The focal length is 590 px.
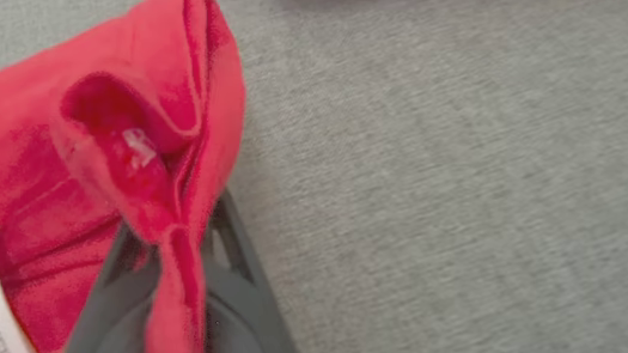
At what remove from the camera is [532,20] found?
7.89 inches

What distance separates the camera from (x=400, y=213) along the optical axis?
0.517 ft

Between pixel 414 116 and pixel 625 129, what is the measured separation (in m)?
0.054

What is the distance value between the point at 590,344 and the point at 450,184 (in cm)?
4.8

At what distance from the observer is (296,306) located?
14.2cm

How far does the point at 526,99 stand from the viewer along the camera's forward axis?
0.180 metres

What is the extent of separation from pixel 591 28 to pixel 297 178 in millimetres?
105

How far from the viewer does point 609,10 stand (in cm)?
20.2

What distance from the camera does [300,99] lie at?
0.181 meters

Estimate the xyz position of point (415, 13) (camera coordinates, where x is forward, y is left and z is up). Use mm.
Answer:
(204, -32, 54)

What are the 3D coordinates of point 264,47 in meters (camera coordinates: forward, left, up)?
(0.195, 0.017, 0.043)

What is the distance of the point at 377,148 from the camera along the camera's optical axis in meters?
0.170

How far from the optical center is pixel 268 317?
3.00 inches

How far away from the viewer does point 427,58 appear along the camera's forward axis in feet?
0.629

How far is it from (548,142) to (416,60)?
0.046m

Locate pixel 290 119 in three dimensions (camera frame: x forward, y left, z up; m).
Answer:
(0.177, 0.008, 0.017)

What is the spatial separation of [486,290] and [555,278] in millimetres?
16

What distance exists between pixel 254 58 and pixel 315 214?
0.062 meters
